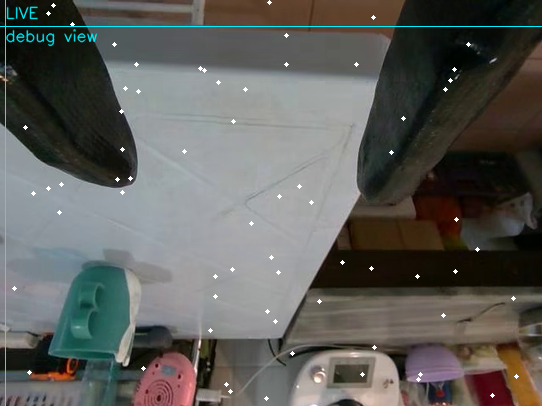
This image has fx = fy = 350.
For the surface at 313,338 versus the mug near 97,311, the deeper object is the surface at 313,338.
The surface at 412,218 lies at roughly 119.1 cm from the camera.
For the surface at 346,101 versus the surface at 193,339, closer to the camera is the surface at 346,101.
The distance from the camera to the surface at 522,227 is 122.6 cm.
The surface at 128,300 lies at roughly 38.5 cm from the camera.
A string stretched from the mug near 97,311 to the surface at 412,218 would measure 107.6 cm.
